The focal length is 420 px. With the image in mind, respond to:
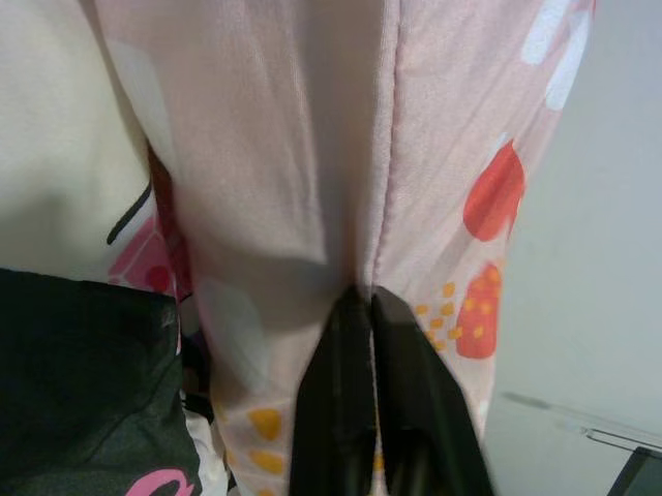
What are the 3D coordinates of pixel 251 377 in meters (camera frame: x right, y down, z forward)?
(-0.027, 0.044, 0.135)

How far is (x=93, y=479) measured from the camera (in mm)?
114

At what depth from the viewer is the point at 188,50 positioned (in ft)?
0.269

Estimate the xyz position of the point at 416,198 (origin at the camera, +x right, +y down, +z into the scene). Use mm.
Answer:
(18, -10, 92)

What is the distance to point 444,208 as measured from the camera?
4.17 inches

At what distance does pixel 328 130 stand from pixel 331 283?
3.8 centimetres

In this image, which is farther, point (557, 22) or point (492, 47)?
point (557, 22)

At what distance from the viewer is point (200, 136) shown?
0.091 meters

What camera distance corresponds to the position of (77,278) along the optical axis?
10.0 cm

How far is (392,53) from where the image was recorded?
69mm

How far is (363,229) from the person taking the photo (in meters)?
0.090

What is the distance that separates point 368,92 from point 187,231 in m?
0.065

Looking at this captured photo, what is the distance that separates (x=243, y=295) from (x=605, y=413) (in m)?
1.057

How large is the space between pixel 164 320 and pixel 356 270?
0.056m

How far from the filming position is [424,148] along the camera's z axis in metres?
0.085

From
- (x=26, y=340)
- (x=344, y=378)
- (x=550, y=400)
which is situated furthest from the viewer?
(x=550, y=400)

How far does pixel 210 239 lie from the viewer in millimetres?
109

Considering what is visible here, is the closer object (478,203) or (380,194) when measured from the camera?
(380,194)

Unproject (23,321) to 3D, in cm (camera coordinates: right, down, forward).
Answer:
(-6.9, 1.8, 9.2)

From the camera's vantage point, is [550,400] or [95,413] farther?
[550,400]

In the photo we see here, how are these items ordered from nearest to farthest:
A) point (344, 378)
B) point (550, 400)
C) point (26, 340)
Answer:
point (344, 378)
point (26, 340)
point (550, 400)

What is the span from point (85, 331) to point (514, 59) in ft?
0.411

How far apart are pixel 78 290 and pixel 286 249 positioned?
0.170 feet
